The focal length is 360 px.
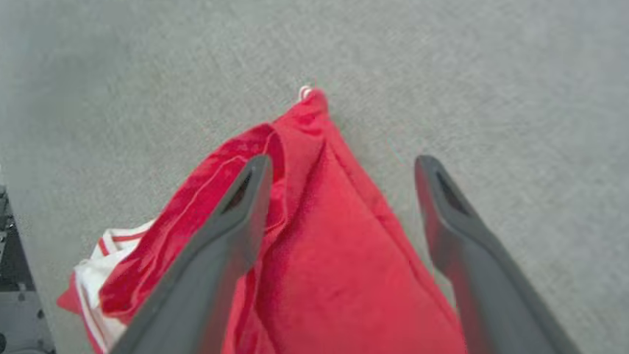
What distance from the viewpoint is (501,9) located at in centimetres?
23.2

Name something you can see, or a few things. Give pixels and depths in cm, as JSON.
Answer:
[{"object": "garment", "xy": [338, 296], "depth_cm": 16.4}]

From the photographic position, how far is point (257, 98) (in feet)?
0.722

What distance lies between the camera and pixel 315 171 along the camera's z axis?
6.83 inches

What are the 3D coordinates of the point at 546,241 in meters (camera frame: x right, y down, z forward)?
(0.117, 0.032, 0.177)

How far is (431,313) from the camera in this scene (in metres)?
0.161

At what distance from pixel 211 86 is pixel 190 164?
52mm

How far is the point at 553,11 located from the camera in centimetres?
23.0

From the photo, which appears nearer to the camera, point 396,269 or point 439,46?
point 396,269

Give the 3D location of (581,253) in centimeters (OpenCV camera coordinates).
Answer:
(13.3, 3.8, 17.3)

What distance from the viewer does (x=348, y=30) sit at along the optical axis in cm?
23.1

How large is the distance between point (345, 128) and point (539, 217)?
11.3cm

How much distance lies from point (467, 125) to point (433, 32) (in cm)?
7.0

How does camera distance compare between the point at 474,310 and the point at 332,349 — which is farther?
the point at 332,349

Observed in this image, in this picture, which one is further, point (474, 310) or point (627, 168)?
point (627, 168)

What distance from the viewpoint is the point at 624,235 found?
0.573 feet

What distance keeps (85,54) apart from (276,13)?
13.6 centimetres

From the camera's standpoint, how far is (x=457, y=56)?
0.716ft
